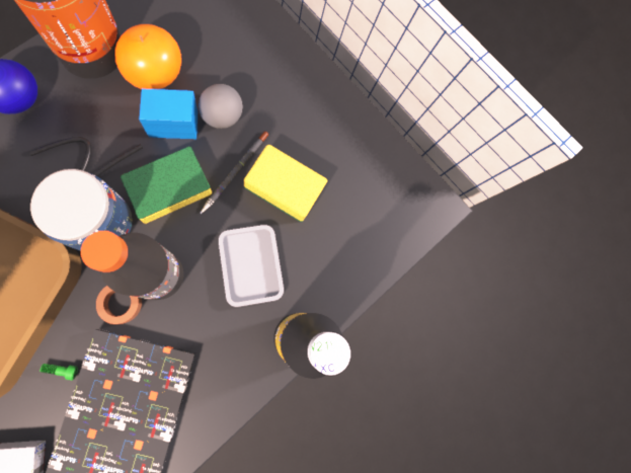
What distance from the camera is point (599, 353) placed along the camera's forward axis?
1441 millimetres

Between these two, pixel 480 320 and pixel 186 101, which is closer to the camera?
pixel 186 101

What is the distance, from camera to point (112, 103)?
0.588 m

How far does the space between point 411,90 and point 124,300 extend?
489mm

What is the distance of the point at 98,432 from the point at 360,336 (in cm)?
91.7

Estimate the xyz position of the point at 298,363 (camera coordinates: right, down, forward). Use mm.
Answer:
(-16, 112, 413)

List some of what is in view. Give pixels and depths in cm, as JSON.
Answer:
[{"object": "bolt", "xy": [60, 371], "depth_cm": 51.6}, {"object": "sponge", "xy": [165, 184], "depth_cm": 55.0}]

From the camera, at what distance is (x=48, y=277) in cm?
53.9

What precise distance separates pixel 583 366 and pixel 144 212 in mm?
1403

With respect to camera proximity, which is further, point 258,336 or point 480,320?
point 480,320

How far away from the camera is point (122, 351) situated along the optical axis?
524 millimetres

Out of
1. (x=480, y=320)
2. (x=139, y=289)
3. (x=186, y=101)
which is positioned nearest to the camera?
(x=139, y=289)

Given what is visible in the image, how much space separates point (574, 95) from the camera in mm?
1588

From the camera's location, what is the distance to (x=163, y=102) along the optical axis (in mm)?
539

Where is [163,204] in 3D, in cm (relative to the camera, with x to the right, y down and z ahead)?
(-18.6, -4.0, 54.5)

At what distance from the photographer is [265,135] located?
604mm

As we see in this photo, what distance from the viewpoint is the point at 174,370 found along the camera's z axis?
1.738 ft

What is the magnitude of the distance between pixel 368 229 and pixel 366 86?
278mm
